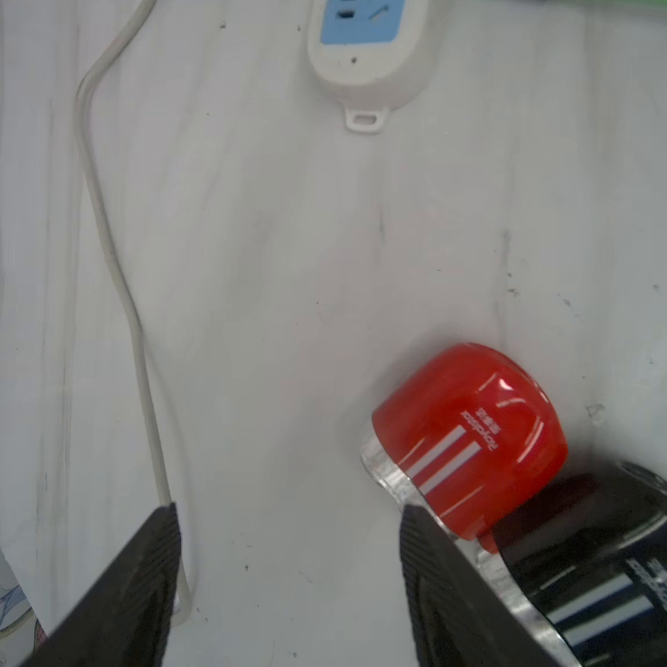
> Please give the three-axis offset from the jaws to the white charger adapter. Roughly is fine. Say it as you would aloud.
Right by three centimetres / up by eleven centimetres / forward by twelve centimetres.
